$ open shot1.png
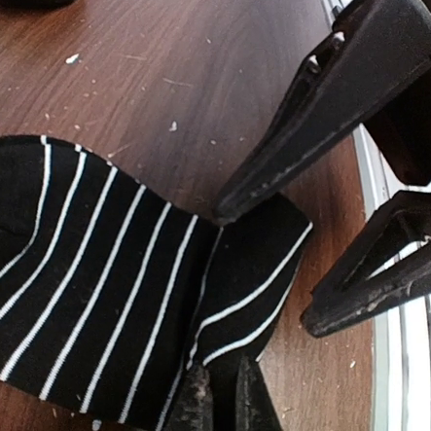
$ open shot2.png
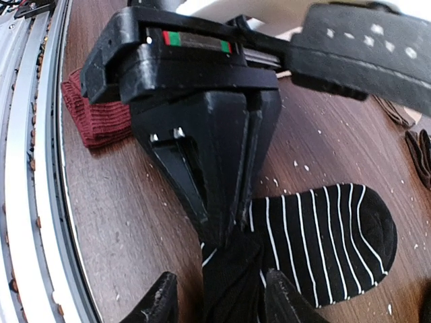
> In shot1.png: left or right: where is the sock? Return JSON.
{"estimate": "left"}
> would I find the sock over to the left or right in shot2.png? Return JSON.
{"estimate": "right"}
